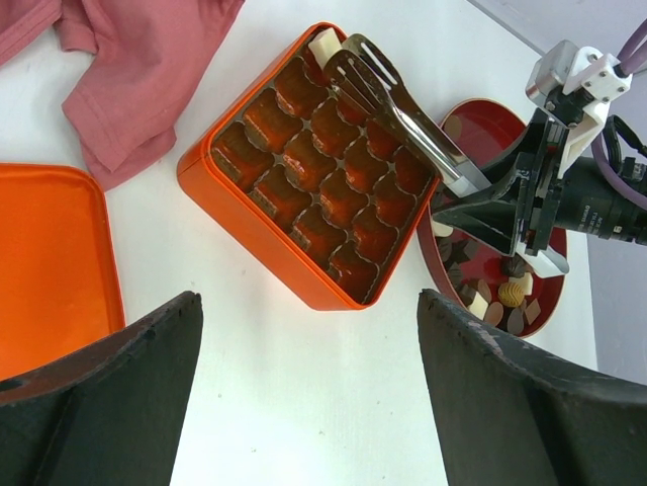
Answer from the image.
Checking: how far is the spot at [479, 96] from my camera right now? 0.598 meters from the camera.
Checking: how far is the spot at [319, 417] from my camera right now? 0.376 meters from the camera.
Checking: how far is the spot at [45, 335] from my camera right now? 0.261 meters from the camera.
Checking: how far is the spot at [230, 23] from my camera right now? 0.349 meters from the camera.
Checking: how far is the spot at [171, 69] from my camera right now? 0.293 meters from the camera.
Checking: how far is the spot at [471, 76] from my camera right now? 0.591 meters from the camera.
